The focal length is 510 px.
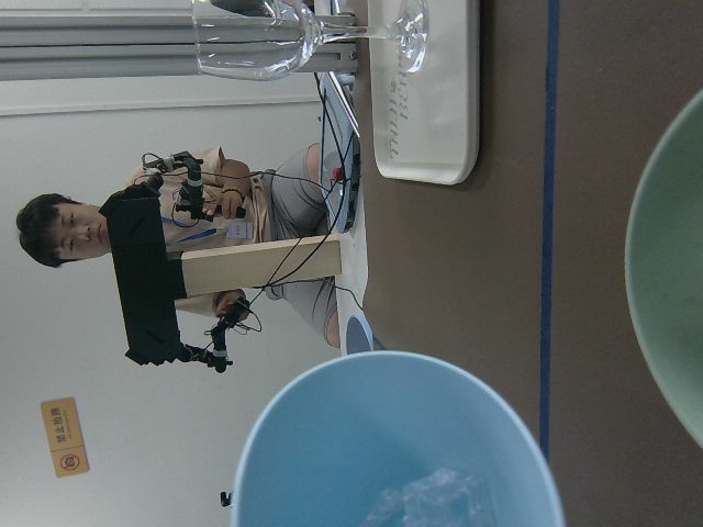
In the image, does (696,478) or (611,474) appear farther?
(611,474)

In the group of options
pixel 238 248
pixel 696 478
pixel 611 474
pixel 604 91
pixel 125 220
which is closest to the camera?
pixel 696 478

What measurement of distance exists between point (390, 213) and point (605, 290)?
0.34 meters

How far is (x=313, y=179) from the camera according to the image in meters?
1.39

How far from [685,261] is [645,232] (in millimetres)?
18

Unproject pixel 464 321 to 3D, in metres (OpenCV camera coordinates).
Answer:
(0.099, 0.048, 0.450)

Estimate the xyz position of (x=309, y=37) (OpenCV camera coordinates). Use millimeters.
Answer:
(-37, -195, 436)

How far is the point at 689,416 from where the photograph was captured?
6.58 inches

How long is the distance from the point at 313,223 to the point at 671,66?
1.38 metres

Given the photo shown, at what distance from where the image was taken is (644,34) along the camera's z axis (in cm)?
23.3

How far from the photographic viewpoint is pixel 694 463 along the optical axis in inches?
9.31

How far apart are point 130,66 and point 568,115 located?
0.50 meters

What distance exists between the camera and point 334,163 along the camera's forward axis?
3.699 ft

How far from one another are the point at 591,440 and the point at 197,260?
1.07 m

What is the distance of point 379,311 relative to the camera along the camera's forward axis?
686 mm

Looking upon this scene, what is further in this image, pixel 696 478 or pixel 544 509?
pixel 696 478

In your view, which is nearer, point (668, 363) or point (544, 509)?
point (544, 509)

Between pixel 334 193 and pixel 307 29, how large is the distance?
73.0cm

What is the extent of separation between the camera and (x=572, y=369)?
1.029ft

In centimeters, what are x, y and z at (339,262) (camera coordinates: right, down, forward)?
(-3.1, -0.9, 131.3)

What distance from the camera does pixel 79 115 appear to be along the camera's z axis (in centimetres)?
222.0

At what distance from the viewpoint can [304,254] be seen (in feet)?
4.24

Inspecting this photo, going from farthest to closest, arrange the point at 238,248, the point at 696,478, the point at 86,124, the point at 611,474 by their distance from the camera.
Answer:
1. the point at 86,124
2. the point at 238,248
3. the point at 611,474
4. the point at 696,478
